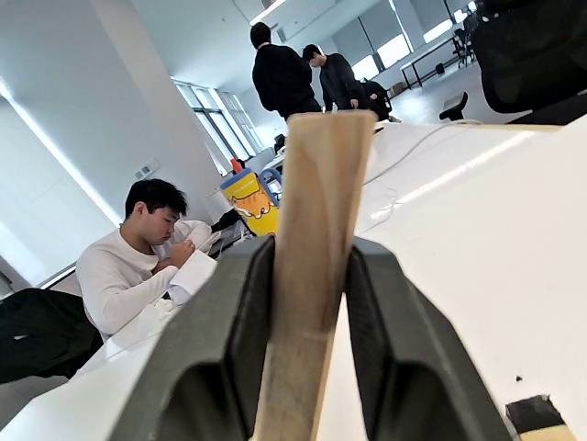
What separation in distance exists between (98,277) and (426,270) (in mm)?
1004

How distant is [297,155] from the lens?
0.08m

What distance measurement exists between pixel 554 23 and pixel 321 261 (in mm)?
1619

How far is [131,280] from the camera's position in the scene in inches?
42.00

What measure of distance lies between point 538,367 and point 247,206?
1.813 ft

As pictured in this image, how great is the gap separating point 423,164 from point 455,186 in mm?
174

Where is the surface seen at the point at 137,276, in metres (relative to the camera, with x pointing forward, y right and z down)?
(1.101, -0.636, 0.168)

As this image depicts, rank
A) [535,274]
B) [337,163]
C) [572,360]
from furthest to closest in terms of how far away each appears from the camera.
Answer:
[535,274], [572,360], [337,163]

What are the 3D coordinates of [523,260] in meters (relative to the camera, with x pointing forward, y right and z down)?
(0.261, 0.210, 0.025)

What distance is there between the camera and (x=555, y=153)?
0.38m

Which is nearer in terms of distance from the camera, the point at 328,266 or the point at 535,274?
the point at 328,266

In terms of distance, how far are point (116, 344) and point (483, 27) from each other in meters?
1.83

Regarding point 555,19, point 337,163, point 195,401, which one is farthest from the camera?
point 555,19

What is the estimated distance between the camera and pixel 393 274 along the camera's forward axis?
0.236ft

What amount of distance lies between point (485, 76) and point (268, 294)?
158.6 cm

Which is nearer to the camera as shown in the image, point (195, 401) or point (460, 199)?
point (195, 401)

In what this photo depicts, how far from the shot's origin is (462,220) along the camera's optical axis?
14.41 inches

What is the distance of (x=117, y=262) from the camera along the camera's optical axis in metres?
1.04

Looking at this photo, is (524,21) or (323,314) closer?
(323,314)

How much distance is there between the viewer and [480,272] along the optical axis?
27.7 centimetres

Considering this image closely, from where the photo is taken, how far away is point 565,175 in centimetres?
32.8

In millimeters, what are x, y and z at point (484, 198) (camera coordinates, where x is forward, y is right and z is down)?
(379, 253, -47)

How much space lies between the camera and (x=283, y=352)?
9.2 cm
